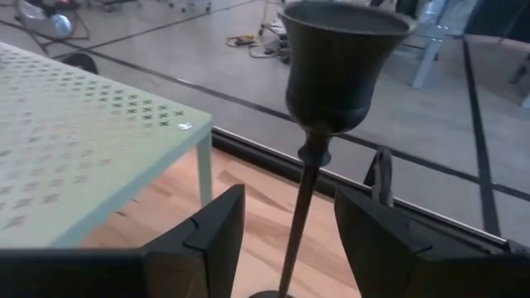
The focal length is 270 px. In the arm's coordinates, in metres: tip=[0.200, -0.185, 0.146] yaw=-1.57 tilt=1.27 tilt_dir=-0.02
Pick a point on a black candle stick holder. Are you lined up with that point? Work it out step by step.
Black candle stick holder: pixel (344, 50)
Spot straight below the gripper: (280, 263)
Error right in the picture ≈ 0.004 m
Error up in the picture ≈ -0.014 m (measured in the arm's xy plane; from this camera angle, the point appears above the landing spot)
Picture right, in the arm's axes = (cos(yaw), sin(yaw)) = (cos(-1.57), sin(-1.57)) = (0.001, -1.000)
Picture up, in the arm's axes = (-sin(yaw), cos(yaw)) = (1.000, 0.001)
Move = error right · picture right + error up · picture up = 0.004 · (0.001, -1.000) + (-0.014) · (1.000, 0.001) = (-0.014, -0.004) m
New position = tip + move = (0.200, -0.185) + (-0.014, -0.004) = (0.186, -0.189) m
Distance to move = √((-0.014)² + (-0.004)²) = 0.015 m
Lined up (within 0.02 m)? 0.015 < 0.02, so yes
